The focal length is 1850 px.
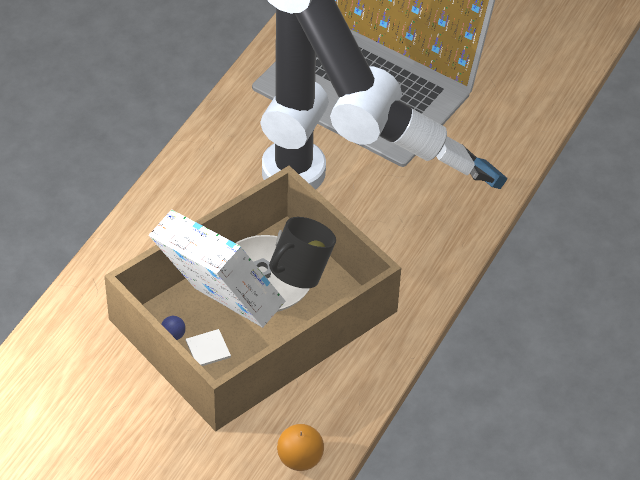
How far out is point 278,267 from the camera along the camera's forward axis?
313.6 cm

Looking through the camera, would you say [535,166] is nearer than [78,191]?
Yes

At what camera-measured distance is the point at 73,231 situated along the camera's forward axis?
4.244 metres

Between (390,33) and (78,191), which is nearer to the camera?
(390,33)

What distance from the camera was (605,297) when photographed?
4156 millimetres

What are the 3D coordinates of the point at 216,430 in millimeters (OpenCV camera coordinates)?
(-170, 314, 3039)

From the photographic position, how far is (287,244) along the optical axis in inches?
121.80

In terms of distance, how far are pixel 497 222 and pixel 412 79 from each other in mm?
378

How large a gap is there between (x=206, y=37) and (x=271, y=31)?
103.4 cm

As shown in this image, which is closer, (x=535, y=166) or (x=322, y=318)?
(x=322, y=318)

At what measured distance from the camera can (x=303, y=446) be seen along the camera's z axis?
2.946 meters

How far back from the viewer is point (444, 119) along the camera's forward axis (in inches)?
137.63

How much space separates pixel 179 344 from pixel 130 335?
6.42 inches

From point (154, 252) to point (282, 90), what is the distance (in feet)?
1.193

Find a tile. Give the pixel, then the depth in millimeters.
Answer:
[208, 347], 3140 millimeters

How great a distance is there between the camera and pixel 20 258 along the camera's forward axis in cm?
418.9

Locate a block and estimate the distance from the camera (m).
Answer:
(491, 172), 3.172 m

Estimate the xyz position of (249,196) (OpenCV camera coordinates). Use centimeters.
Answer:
(-12.3, -7.6, 321.7)

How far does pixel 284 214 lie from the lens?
333.2cm
